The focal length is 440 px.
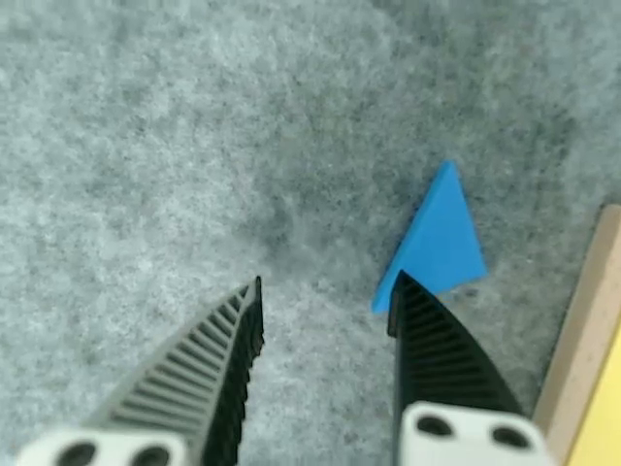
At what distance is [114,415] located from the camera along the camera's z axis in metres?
0.08

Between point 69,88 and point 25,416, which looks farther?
point 25,416

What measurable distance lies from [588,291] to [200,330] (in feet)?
0.37

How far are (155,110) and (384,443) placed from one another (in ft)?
0.43

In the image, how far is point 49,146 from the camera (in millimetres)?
119

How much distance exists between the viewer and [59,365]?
5.45 inches

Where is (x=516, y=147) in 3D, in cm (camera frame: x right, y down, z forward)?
(6.0, -2.5, 12.6)

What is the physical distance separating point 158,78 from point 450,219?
89 millimetres

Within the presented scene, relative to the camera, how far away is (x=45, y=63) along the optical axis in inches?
4.46

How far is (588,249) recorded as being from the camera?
0.14m

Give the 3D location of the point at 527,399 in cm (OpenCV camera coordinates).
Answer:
(7.4, 5.6, 15.0)

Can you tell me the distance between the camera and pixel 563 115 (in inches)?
4.90

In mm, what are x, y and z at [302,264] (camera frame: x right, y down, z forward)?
(-2, 9, 133)

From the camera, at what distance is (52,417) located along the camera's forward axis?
0.470 ft

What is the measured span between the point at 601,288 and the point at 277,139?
104 mm

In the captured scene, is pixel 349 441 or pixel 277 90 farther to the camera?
pixel 349 441

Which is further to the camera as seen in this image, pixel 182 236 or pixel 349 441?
pixel 349 441

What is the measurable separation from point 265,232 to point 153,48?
5.7 cm

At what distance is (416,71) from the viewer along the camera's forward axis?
0.12m

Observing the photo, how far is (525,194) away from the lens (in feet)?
0.43

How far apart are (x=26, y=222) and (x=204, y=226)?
50mm
